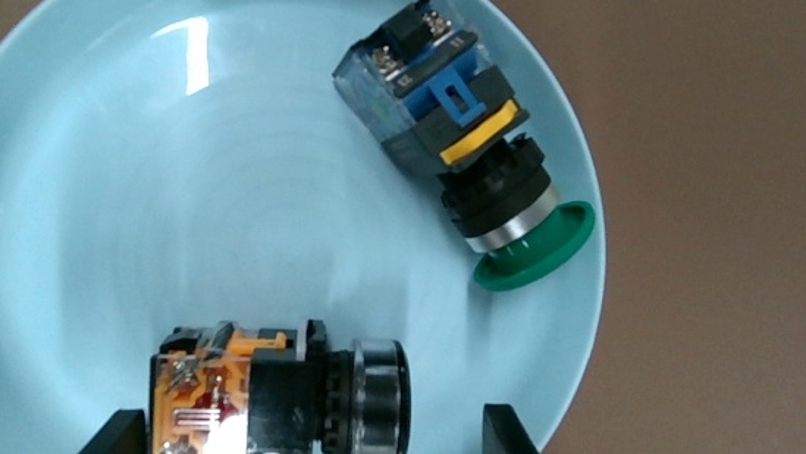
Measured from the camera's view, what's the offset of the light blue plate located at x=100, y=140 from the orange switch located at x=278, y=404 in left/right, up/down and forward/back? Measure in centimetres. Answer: Left by 5.4 cm, up by 6.9 cm, forward by 2.1 cm.
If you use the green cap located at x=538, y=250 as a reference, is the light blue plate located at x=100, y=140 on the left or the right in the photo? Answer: Left.
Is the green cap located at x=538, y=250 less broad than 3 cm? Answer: Yep.
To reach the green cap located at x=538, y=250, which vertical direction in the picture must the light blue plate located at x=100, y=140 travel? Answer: Down.
